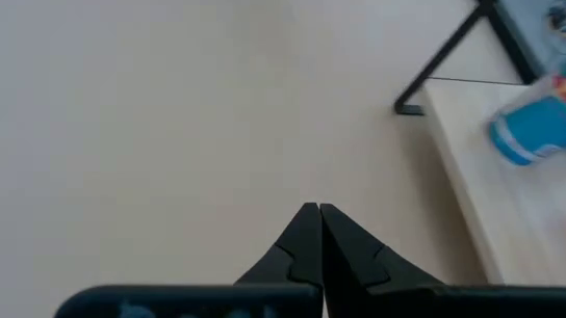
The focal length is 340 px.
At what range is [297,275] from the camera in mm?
61

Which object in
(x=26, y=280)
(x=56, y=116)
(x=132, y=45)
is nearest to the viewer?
(x=26, y=280)

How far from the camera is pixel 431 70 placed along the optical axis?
27.8cm

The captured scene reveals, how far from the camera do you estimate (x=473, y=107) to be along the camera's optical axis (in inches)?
11.39

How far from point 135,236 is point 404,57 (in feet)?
1.050

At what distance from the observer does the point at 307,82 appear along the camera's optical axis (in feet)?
1.000

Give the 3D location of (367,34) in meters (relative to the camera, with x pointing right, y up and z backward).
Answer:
(0.094, 0.138, -0.372)

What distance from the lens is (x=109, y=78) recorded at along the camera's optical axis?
249 mm

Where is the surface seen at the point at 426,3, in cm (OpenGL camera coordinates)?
(18.8, 20.4, -43.5)

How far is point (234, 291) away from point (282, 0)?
0.374m

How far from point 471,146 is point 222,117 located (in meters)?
0.200

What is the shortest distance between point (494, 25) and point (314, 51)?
0.293 meters

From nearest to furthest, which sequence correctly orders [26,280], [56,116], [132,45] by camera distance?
[26,280] → [56,116] → [132,45]

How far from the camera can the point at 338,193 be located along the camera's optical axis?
0.821ft

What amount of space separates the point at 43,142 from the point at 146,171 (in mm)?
64

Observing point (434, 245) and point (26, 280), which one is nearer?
point (26, 280)

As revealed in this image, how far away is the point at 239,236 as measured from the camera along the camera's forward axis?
213 mm

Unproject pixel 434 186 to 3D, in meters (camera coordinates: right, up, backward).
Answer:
(0.129, -0.024, -0.284)

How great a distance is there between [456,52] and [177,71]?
0.328 m

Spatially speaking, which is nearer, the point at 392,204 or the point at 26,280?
the point at 26,280

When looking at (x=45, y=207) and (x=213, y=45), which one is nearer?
(x=45, y=207)

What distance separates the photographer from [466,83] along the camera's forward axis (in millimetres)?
302

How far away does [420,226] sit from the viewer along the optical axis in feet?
0.842
